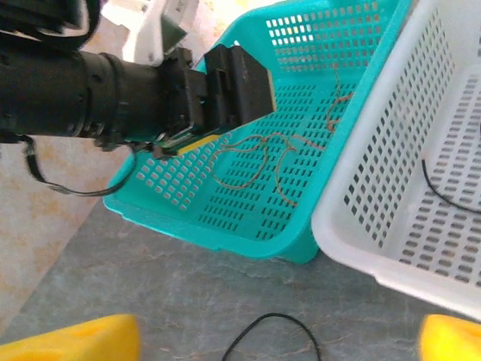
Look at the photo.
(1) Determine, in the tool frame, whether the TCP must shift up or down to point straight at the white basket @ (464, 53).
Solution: Move the gripper up.
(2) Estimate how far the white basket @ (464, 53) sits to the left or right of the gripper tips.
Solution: About 0.213 metres to the right, I think.
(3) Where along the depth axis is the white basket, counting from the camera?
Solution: I'd say 0.386 metres.
